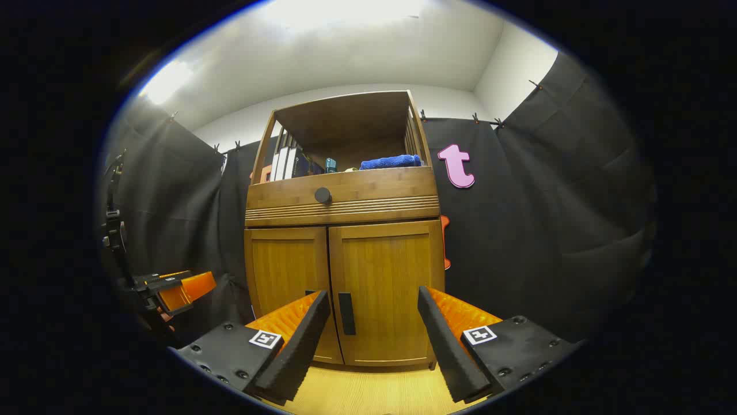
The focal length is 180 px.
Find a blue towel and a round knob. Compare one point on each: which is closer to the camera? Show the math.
Blue towel: pixel (405, 160), depth ≈ 49.9 cm
Round knob: pixel (323, 196), depth ≈ 42.7 cm
Depths: 42.7 < 49.9
Answer: round knob
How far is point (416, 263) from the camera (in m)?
0.409
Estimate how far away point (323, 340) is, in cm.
38.7
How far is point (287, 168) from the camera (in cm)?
58.4
